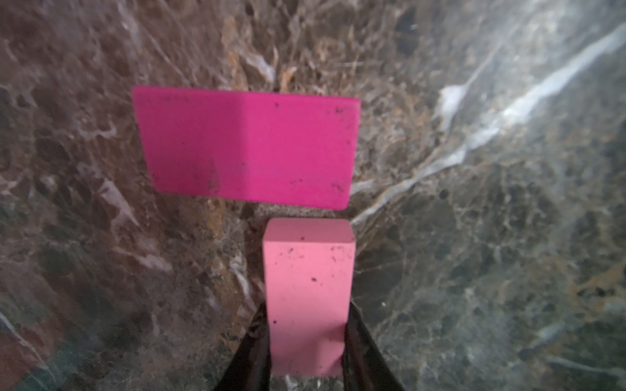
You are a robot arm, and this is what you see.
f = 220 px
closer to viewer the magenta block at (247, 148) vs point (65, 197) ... The magenta block at (247, 148)
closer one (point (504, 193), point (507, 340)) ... Point (504, 193)
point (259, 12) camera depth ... 0.061 m
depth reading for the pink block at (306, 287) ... 0.074 m
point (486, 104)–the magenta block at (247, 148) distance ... 0.068 m
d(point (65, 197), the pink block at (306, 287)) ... 0.107 m
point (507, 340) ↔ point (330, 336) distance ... 0.077 m
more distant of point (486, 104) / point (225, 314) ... Point (225, 314)
